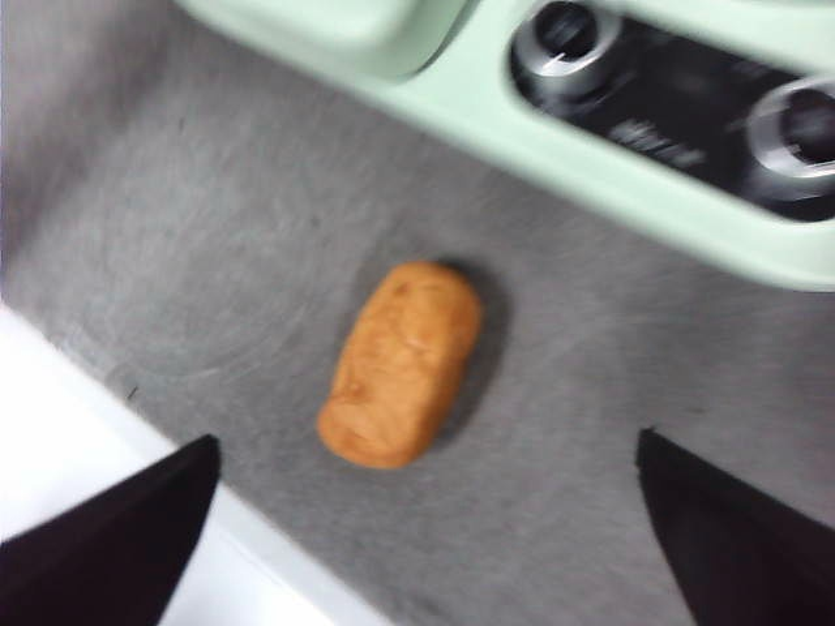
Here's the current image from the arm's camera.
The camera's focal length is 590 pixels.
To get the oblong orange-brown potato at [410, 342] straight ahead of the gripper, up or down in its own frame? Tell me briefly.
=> Move the gripper down.
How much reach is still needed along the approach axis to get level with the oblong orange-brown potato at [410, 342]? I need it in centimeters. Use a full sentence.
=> The forward offset of the oblong orange-brown potato at [410, 342] from the gripper's fingertips along the approach axis is 11.1 cm.
